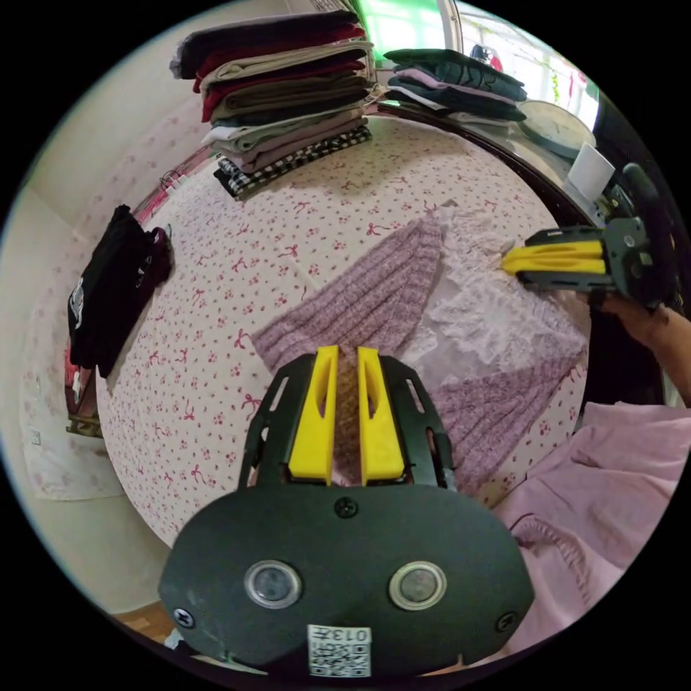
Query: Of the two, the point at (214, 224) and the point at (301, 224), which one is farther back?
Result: point at (214, 224)
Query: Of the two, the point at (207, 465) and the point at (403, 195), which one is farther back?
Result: point at (403, 195)
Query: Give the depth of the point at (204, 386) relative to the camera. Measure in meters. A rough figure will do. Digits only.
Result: 0.26
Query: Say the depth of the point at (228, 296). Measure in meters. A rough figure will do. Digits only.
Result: 0.29
